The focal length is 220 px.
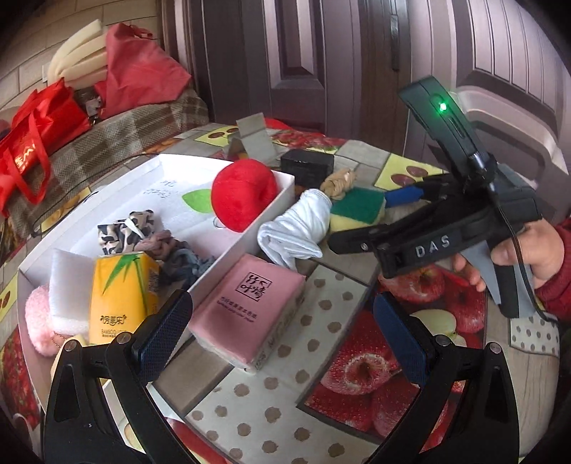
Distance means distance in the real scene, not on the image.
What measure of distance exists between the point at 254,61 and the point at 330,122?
0.380m

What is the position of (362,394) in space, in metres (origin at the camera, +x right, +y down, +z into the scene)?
(0.049, 0.098, 0.101)

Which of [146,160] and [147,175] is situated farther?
[146,160]

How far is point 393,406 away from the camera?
90 millimetres

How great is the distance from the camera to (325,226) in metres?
0.183

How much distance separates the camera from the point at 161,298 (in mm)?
138

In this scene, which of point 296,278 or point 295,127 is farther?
point 295,127

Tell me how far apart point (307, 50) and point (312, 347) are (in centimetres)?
74.7

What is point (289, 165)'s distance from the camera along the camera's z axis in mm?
272

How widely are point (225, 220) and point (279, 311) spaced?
100 millimetres

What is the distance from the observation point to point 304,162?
26.0cm

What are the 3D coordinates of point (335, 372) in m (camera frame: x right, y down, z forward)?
(0.033, 0.087, 0.115)

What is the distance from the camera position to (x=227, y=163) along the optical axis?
250mm

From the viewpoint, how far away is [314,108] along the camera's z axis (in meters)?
0.627

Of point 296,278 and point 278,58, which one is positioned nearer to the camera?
point 296,278

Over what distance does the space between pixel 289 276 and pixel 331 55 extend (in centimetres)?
64.8

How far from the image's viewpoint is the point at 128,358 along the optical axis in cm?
5.5

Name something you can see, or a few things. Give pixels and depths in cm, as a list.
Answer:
- white cloth roll [299,228]: 16.8 cm
- yellow tissue pack [119,289]: 11.2 cm
- red plush apple [242,194]: 17.5 cm
- white box [246,234]: 15.6 cm
- green-and-yellow sponge [358,211]: 18.7 cm
- pink tissue pack [249,306]: 12.5 cm
